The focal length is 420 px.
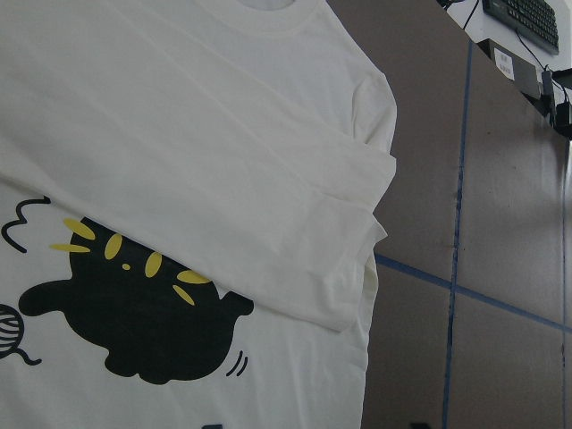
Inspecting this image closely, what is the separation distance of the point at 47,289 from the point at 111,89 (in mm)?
141

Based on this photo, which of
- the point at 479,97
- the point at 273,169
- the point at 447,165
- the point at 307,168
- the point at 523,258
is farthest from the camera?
the point at 523,258

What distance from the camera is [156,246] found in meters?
0.302

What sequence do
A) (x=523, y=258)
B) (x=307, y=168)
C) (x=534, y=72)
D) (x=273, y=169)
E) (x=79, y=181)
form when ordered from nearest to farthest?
(x=79, y=181) < (x=273, y=169) < (x=307, y=168) < (x=523, y=258) < (x=534, y=72)

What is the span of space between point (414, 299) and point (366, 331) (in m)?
0.095

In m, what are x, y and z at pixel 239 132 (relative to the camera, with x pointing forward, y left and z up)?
(0.358, 0.041, 0.073)

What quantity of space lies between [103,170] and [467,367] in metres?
0.517

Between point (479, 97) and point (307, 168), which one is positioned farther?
point (479, 97)

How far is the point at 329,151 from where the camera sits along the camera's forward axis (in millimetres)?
423

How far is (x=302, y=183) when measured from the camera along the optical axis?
396 millimetres

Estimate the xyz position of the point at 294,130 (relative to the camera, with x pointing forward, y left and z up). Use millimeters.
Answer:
(399, -8, 83)

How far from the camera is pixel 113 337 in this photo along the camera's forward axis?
0.278 metres

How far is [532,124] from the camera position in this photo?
798 mm

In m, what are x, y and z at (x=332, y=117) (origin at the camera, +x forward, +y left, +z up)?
(0.440, -0.049, 0.105)

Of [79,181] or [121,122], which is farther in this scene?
[121,122]

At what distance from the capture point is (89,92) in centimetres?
28.3

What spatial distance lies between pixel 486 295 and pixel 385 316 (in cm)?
23.9

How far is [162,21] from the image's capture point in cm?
32.4

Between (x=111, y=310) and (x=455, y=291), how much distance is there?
0.444m

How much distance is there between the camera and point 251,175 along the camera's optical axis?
0.362m

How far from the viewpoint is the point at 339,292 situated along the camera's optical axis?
39.9cm

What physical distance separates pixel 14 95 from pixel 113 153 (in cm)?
6.6

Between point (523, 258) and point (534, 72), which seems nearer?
point (523, 258)
